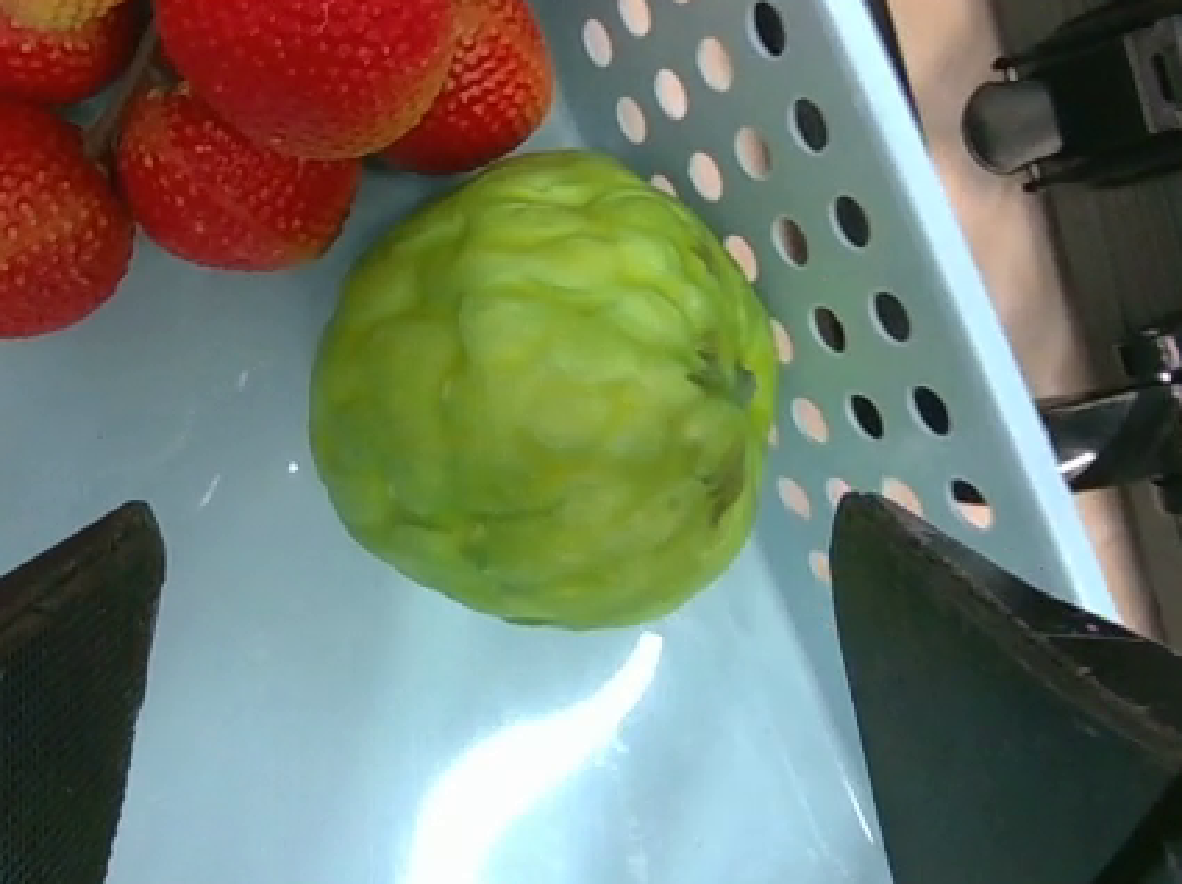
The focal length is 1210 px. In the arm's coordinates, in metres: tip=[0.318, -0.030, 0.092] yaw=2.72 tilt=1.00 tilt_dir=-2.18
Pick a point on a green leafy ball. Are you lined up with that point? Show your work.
Green leafy ball: at (546, 376)
Spot straight below the gripper: (482, 524)
Offset right in the picture ≈ 0.007 m
Offset up in the picture ≈ 0.019 m
Picture right, in the arm's axes = (cos(yaw), sin(yaw)) = (cos(2.72), sin(2.72)) = (-0.912, 0.409)
Picture up, in the arm's axes = (-sin(yaw), cos(yaw)) = (-0.409, -0.912)
Move = offset right × picture right + offset up × picture up = 0.007 × (-0.912, 0.409) + 0.019 × (-0.409, -0.912) = (-0.014, -0.014) m
New position = tip + move = (0.318, -0.030) + (-0.014, -0.014) = (0.304, -0.044) m
Distance to move = √((-0.014)² + (-0.014)²) = 0.01980 m
Lined up (within 0.02 m)? 0.01980 < 0.02, so yes
